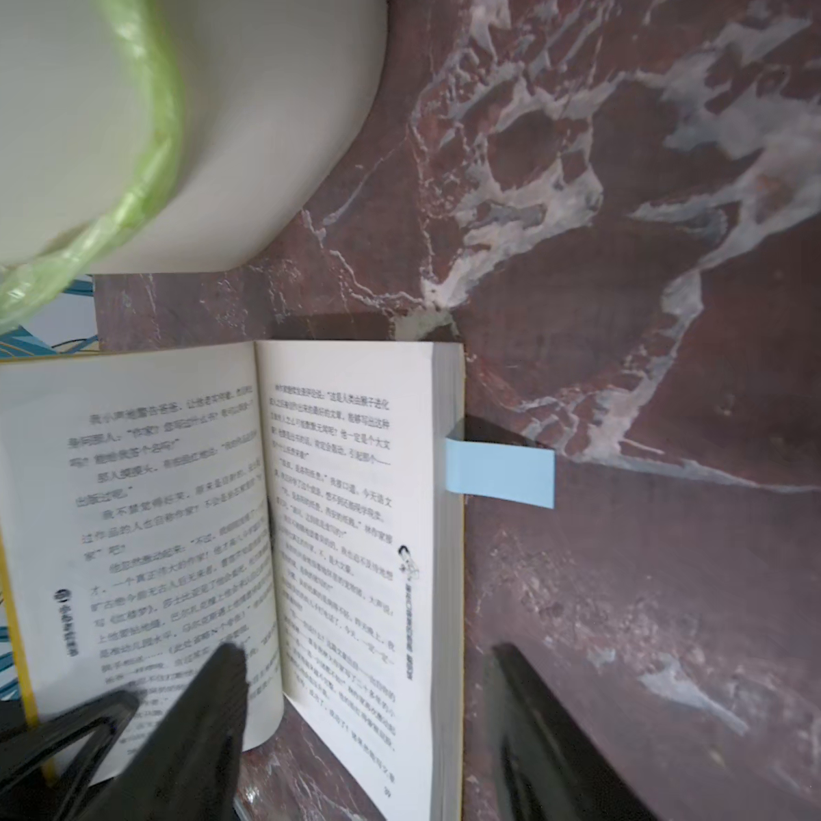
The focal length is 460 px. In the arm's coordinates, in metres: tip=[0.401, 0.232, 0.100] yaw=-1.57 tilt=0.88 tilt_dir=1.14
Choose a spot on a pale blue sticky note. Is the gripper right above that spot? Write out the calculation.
Pale blue sticky note: at (499, 472)
Spot straight below the gripper: (561, 540)
Offset right in the image ≈ -0.022 m
Offset up in the image ≈ 0.018 m
Image right, in the arm's axes = (cos(yaw), sin(yaw)) = (cos(-1.57), sin(-1.57)) = (0.001, -1.000)
Image up, in the arm's axes = (-sin(yaw), cos(yaw)) = (1.000, 0.001)
Move = offset right · image right + offset up · image up = -0.022 · (0.001, -1.000) + 0.018 · (1.000, 0.001) = (0.018, 0.022) m
New position = tip + move = (0.401, 0.232) + (0.018, 0.022) = (0.419, 0.254) m
Length of the move = √(0.018² + 0.022²) = 0.028 m
Lined up (within 0.02 m)? 0.028 ≥ 0.02, so no
